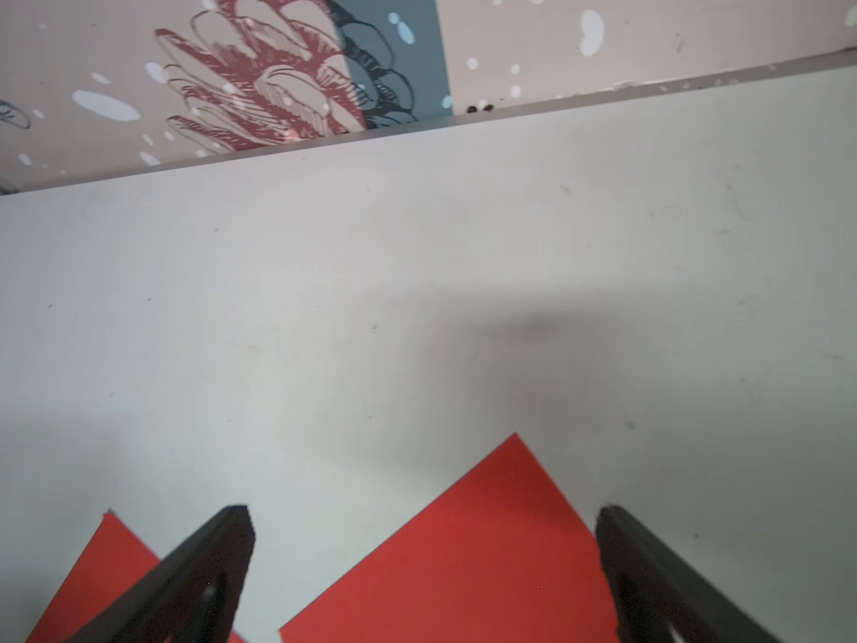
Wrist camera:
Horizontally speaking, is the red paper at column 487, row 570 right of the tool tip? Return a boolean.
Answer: true
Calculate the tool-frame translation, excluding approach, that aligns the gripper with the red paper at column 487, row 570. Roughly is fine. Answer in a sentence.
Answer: The alignment correction needed for the red paper at column 487, row 570 in gripper coordinates is 0.03 m to the right and 0.08 m down.
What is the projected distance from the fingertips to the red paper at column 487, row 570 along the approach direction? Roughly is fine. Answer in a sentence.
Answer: Ignoring sideways offset, the red paper at column 487, row 570 is ahead of the fingertips along the gripper's axis by 0.04 m.
